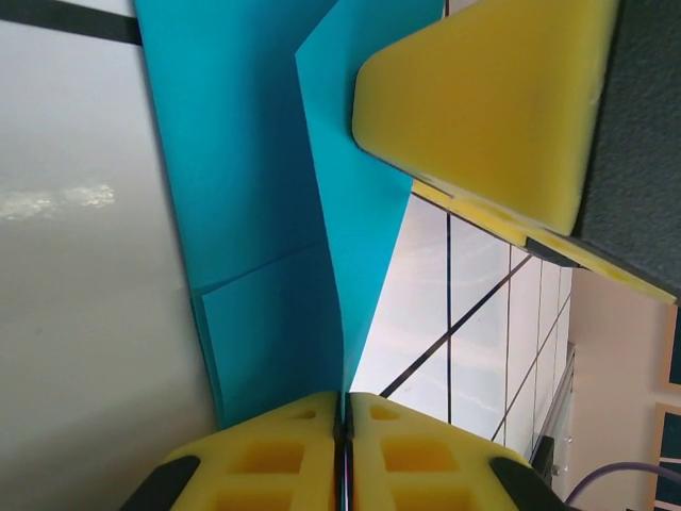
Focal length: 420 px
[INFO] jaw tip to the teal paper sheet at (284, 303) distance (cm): 2.8
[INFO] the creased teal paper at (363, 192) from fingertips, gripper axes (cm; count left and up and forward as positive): -0.4, 4.5, 1.9
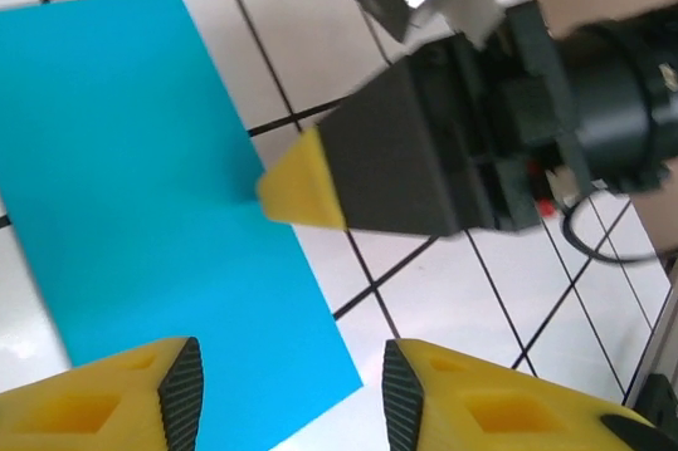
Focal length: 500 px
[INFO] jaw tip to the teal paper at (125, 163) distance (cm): 13.6
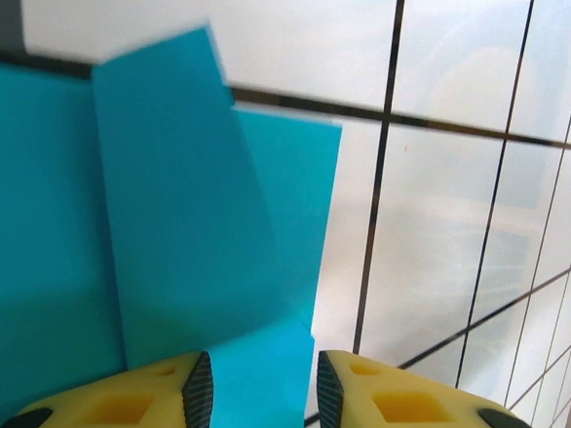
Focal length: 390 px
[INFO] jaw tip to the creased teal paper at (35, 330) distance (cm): 5.1
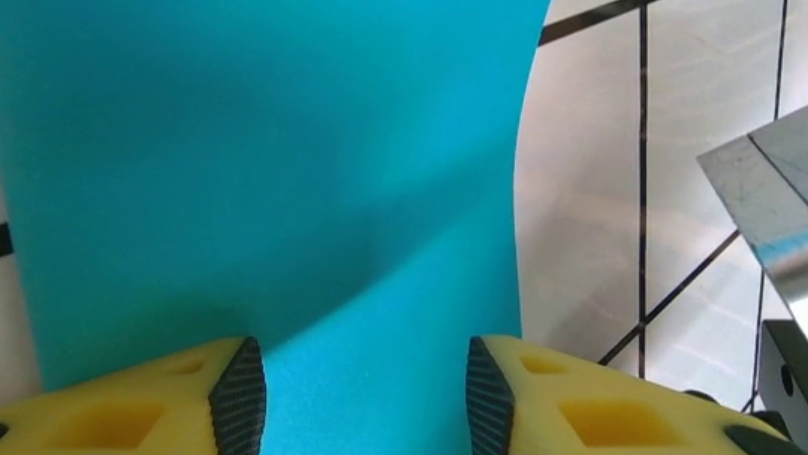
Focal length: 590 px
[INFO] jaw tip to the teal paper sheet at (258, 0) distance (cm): 5.8
